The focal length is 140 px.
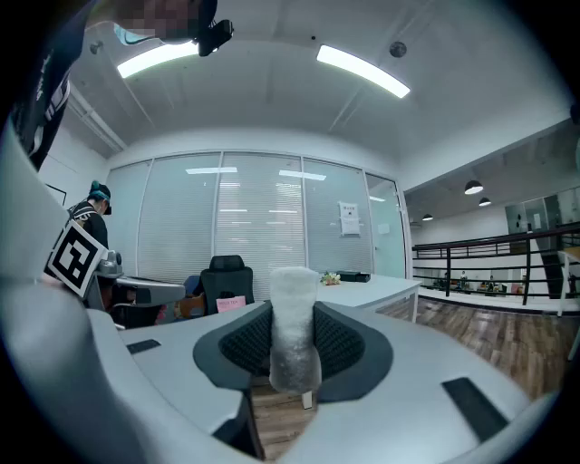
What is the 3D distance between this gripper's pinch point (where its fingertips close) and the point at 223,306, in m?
1.22

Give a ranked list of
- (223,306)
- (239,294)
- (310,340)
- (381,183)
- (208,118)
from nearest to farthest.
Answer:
(310,340) → (223,306) → (239,294) → (208,118) → (381,183)

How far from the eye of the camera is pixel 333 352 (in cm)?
7.2

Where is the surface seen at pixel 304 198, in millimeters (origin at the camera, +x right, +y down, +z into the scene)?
(162, -489, 1787)

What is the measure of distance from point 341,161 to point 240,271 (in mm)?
2173

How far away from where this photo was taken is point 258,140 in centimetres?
175.6

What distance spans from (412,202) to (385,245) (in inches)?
98.25

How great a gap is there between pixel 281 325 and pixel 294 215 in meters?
1.67

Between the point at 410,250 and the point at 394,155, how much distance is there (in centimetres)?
213.8

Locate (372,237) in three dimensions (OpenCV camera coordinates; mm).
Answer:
(1257, 53, 1969)

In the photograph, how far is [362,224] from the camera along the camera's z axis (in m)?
1.97

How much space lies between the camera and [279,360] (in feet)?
0.29

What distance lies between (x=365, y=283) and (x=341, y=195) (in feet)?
4.43

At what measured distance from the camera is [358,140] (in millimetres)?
2229

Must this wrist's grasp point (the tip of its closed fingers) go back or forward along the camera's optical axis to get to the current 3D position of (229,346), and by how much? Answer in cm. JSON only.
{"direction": "back", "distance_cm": 5.2}

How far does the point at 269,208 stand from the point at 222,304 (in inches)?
46.16

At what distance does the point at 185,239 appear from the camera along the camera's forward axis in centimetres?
138.8

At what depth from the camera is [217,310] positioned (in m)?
1.06

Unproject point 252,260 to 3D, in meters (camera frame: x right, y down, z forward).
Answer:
(-0.463, 0.305, 1.548)

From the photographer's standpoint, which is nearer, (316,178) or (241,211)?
(241,211)

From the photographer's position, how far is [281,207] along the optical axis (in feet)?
5.61

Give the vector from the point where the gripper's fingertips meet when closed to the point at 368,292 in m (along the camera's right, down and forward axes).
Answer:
(0.534, 0.346, 0.725)

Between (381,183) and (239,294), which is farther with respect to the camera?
(381,183)

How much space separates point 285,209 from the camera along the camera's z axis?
1716 millimetres

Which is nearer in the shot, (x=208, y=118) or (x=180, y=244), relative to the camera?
(x=180, y=244)

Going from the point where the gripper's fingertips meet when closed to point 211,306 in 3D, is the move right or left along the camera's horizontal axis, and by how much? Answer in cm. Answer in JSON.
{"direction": "left", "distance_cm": 73.0}

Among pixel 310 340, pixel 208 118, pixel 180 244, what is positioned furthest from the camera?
pixel 208 118
